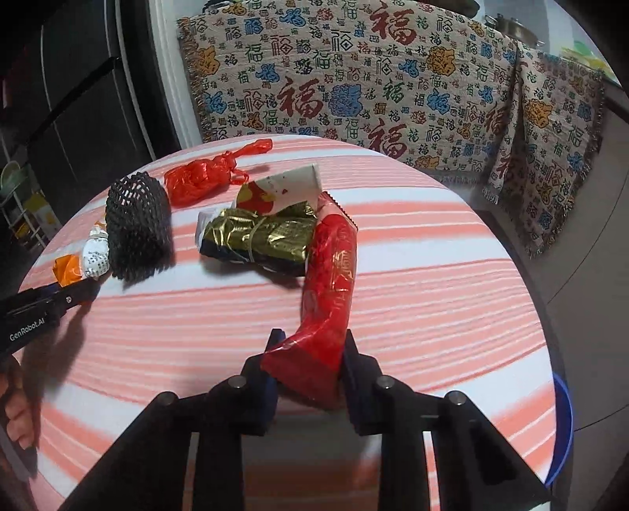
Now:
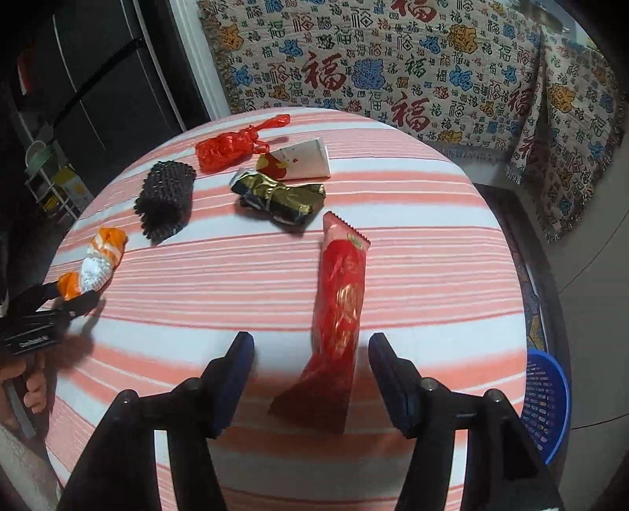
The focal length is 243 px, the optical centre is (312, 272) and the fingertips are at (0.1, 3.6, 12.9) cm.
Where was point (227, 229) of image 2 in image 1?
[204, 278]
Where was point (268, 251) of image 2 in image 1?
[256, 308]
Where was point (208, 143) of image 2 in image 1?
[179, 171]
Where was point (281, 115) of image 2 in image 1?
[262, 140]
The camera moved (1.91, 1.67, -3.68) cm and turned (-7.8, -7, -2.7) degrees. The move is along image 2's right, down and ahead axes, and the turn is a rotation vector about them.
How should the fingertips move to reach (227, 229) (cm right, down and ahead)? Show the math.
Match in image 1: (204, 278)
Lens distortion: too large to triangulate
Estimated depth ≈ 20.3 cm
Right of the camera ≈ -7.5 cm
Down from the camera ≈ -3.8 cm
From the fingertips = (right, down, depth) - fingertips = (-7.5, -3.8, 20.3) - (0.1, 3.6, 12.9) = (-7.6, -7.4, 7.4) cm
Is that point where the fingertips would close? no
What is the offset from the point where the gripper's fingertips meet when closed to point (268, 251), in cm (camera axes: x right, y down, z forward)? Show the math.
Match in image 1: (256, 308)
Lens distortion: small
Without the rotation = (256, 308) rotated by (7.8, 7, 2.7) degrees = (286, 272)
Disparity in y = 272 - 251 = 21 px
Pixels from centre = 272 - 272 = 0 px
Depth = (focal length × move down - pixels from centre × move ahead) / disparity = (243 × 1.67 - 0 × (-3.68)) / 21 = (405.81 - 0) / 21 = 405.81 / 21 = 19.3 cm
Right of the camera = (x - centre x) × depth / focal length = (268 - 312) × 19.3 / 243 = -3.5 cm
Down from the camera = (y - centre y) × depth / focal length = (251 - 272) × 19.3 / 243 = -1.7 cm
From the fingertips = (right, down, depth) - fingertips = (-3.5, -1.7, 19.3) - (0.1, 3.6, 12.9) = (-3.6, -5.3, 6.4) cm
Is that point where the fingertips would close? no
